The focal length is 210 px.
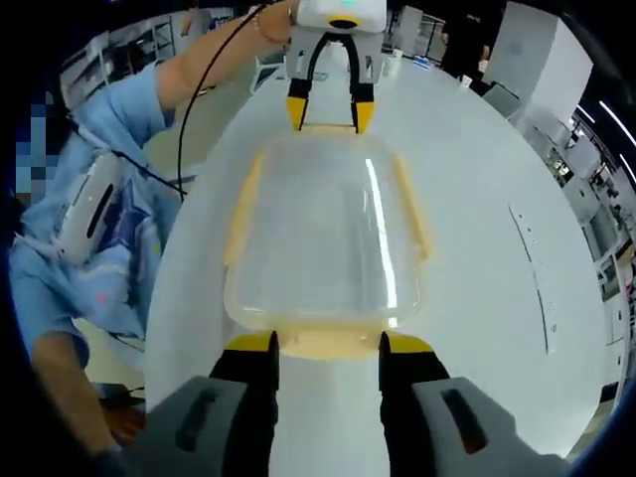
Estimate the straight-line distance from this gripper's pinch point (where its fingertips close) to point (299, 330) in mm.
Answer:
33

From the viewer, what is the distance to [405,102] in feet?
1.558

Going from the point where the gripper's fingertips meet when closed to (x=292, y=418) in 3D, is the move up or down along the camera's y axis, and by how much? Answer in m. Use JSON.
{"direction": "down", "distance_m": 0.106}

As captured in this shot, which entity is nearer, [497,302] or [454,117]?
[497,302]

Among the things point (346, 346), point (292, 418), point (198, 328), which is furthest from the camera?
point (198, 328)

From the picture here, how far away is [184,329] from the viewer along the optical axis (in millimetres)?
167

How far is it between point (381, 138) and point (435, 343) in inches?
13.52

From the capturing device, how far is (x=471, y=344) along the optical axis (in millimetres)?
180

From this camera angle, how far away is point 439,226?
258 mm

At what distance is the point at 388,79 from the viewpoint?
608mm

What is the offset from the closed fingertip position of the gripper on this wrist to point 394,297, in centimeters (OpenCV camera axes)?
(5.5, 0.2, 7.6)

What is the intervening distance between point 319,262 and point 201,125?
2385 millimetres

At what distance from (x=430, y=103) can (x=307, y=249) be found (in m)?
0.647

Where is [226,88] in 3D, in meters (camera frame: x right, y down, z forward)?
(-1.600, -2.360, 2.276)

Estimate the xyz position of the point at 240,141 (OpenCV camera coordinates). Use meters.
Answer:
(-0.159, -0.180, 0.320)

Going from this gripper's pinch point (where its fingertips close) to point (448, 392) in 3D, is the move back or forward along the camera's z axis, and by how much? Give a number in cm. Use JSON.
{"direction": "back", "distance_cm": 7.8}

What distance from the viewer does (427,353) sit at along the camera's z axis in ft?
0.256

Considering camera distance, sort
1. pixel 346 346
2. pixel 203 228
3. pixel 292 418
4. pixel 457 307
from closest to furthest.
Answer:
pixel 346 346
pixel 292 418
pixel 457 307
pixel 203 228

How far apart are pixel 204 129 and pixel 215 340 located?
89.15 inches

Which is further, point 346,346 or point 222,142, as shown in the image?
point 222,142

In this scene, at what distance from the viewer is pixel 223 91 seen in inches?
87.29

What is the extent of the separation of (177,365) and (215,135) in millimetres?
2029

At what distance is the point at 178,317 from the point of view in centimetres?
17.2

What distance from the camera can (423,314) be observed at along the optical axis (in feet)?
0.648

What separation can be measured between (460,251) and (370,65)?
0.252 meters

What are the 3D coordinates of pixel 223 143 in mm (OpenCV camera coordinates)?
(-197, -181, 318)
